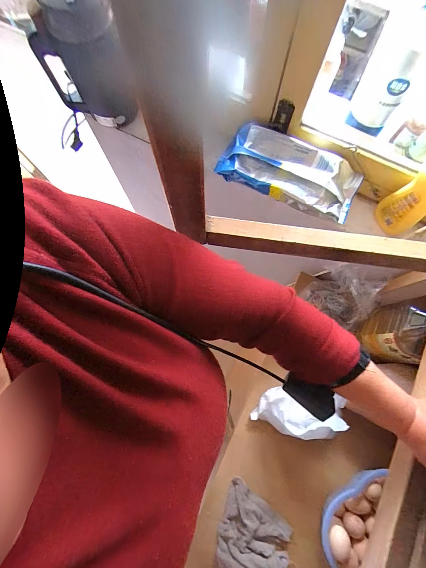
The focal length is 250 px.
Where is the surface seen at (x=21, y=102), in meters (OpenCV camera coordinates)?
(-0.390, -0.364, 0.555)

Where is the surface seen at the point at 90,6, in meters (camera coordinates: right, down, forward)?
(-0.189, -0.426, 0.431)

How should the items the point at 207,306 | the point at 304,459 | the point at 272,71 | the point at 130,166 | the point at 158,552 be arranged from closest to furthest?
the point at 158,552, the point at 207,306, the point at 272,71, the point at 304,459, the point at 130,166

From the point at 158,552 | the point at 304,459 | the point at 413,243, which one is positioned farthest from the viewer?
the point at 304,459

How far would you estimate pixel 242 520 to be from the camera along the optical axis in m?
0.519

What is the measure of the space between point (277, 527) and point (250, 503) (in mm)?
76

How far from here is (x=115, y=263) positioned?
7.22 inches

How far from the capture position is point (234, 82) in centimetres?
46.2

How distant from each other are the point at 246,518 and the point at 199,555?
12.5 centimetres

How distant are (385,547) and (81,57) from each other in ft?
2.733

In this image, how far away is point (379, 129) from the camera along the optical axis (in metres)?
0.516

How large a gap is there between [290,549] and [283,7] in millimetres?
896

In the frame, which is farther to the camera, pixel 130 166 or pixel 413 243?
pixel 130 166

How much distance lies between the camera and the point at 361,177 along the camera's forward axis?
479mm

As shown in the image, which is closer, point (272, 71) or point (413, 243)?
point (413, 243)

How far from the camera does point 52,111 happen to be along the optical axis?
55.6 centimetres

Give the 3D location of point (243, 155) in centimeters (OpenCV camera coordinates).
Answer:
(5.5, -22.7, 47.5)

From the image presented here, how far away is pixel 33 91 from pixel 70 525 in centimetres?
69.3

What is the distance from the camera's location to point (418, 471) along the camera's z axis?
0.301 meters

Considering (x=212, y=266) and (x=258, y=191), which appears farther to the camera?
(x=258, y=191)

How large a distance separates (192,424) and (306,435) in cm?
42.2

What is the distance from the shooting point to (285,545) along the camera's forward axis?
52.4 cm

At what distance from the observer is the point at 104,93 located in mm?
510
